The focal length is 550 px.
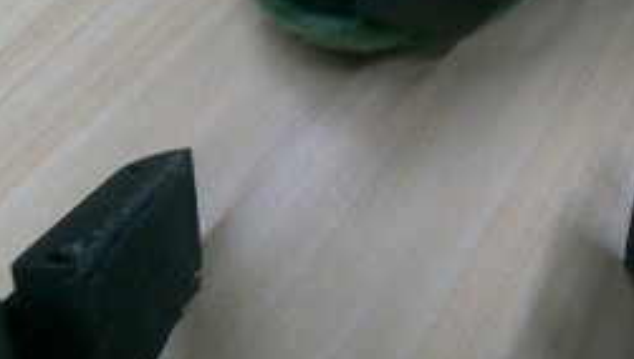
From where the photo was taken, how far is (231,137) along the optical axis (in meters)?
0.118

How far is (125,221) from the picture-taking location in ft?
0.235

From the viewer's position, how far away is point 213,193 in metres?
0.113

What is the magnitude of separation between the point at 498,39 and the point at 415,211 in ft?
0.157

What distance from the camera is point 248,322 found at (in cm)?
10.2

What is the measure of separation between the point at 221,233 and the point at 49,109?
0.050 meters

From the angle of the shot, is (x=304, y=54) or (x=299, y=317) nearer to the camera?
(x=299, y=317)

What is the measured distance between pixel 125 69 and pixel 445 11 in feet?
0.243

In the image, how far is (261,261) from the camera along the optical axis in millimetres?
106

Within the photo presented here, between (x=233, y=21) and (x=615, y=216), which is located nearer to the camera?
(x=615, y=216)

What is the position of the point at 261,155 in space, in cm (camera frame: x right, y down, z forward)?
(-1.1, -0.5, 11.6)

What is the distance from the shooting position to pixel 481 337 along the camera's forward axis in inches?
3.81

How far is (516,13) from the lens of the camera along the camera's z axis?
126 millimetres

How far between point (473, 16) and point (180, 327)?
0.077 meters

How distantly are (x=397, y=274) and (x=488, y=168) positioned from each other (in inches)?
1.15

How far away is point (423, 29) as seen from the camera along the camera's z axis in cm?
10.1

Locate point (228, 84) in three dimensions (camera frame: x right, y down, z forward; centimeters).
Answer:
(-1.9, -2.1, 12.4)

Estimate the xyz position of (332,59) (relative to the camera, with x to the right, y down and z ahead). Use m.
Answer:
(0.004, -0.028, 0.124)

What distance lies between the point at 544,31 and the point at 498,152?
3.5 centimetres

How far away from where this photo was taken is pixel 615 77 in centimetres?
11.7

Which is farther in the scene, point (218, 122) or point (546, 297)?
point (218, 122)
